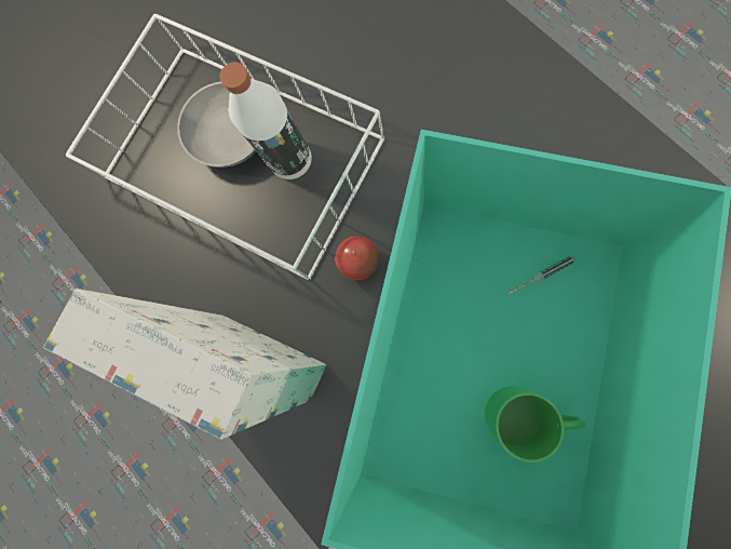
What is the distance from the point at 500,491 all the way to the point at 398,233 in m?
0.386

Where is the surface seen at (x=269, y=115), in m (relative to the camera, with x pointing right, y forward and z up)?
(-0.114, 0.541, 0.190)

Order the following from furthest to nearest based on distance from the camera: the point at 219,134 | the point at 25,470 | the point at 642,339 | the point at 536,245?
1. the point at 25,470
2. the point at 219,134
3. the point at 536,245
4. the point at 642,339

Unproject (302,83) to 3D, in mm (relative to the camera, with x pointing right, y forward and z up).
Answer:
(-100, 723, 306)

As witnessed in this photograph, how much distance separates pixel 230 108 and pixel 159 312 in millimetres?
255

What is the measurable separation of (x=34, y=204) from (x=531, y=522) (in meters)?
2.046

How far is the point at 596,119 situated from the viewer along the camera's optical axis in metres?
0.654

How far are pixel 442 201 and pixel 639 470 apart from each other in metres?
0.396

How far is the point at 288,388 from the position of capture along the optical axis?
491 millimetres

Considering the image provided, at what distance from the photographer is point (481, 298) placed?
2.058 feet

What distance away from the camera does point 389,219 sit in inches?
26.25

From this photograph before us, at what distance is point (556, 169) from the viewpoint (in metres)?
0.446

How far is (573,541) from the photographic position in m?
0.524

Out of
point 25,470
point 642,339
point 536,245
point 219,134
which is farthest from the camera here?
point 25,470

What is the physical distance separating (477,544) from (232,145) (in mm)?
635

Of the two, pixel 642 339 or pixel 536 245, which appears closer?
pixel 642 339

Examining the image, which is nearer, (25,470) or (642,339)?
(642,339)

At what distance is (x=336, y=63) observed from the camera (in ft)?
2.368

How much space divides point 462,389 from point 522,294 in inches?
6.20

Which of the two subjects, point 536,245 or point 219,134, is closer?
point 536,245

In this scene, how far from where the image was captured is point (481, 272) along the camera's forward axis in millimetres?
633

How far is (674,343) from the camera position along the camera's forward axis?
433mm

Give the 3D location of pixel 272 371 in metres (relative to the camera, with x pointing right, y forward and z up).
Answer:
(-0.084, 0.413, -0.088)
